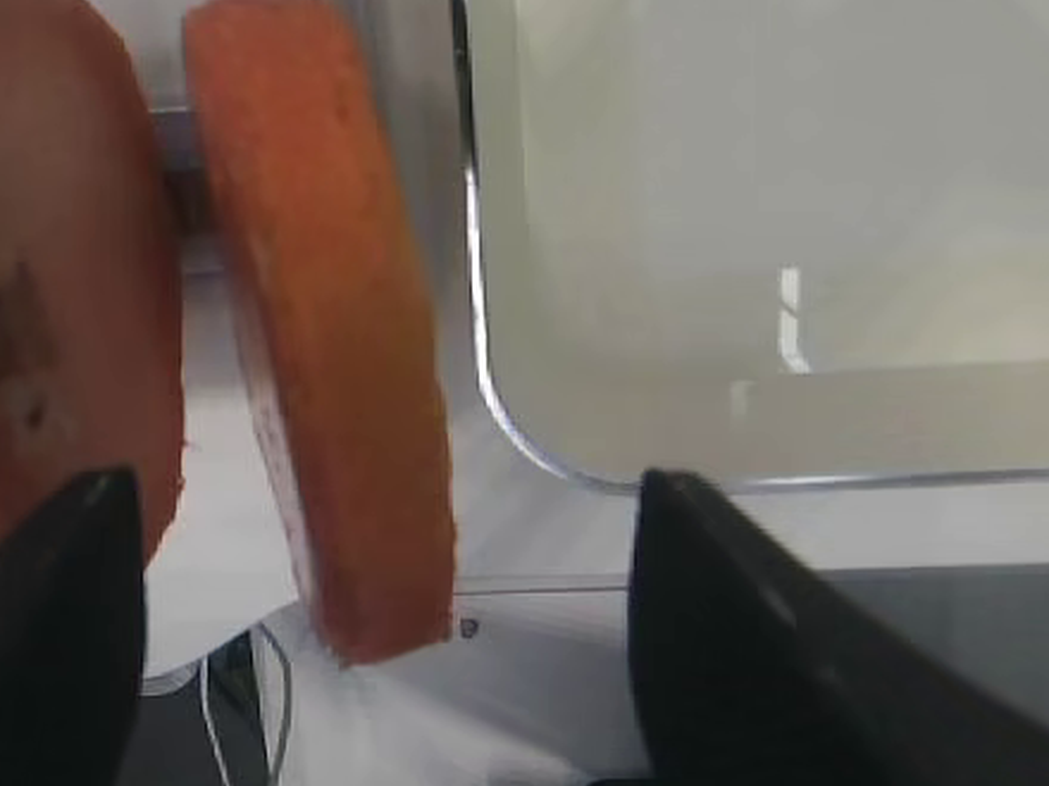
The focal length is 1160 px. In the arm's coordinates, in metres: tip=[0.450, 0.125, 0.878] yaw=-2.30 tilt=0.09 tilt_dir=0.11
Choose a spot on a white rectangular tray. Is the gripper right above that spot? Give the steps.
White rectangular tray: at (501, 325)
Going straight down, the gripper lands at: (392, 481)
Offset right in the image ≈ 0.017 m
Offset up in the image ≈ -0.019 m (measured parallel to the ground, though from here the point appears above the landing spot)
Image right, in the arm's axes = (cos(yaw), sin(yaw)) = (cos(-2.30), sin(-2.30)) = (-0.666, -0.746)
Image up, in the arm's axes = (-sin(yaw), cos(yaw)) = (0.746, -0.666)
Move = offset right * image right + offset up * image up = 0.017 * (-0.666, -0.746) + (-0.019) * (0.746, -0.666) = (-0.025, 0.000) m
Goal = tip + move = (0.450, 0.125) + (-0.025, 0.000) = (0.425, 0.125) m
Distance to move = sqrt((-0.025)^2 + 0.000^2) = 0.025 m
Lined up (within 0.02 m)? 0.025 >= 0.02, so no
